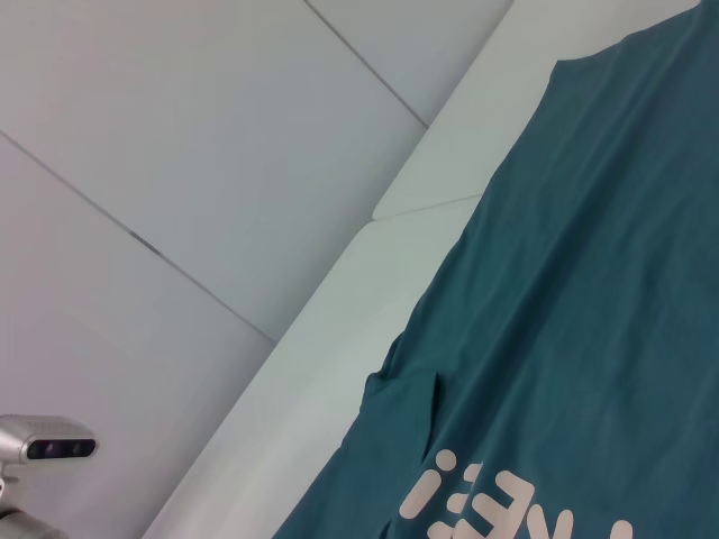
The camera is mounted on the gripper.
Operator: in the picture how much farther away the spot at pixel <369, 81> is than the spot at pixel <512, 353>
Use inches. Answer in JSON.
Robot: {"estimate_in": 18.9}
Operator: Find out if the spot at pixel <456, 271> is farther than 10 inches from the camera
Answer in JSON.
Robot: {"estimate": true}
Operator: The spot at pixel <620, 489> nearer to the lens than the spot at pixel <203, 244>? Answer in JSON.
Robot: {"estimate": true}
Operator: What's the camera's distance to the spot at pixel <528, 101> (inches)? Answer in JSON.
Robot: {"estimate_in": 30.3}
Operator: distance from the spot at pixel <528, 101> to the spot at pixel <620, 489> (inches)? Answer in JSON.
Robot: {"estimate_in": 20.5}
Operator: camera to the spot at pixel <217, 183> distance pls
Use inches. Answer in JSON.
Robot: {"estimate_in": 34.9}
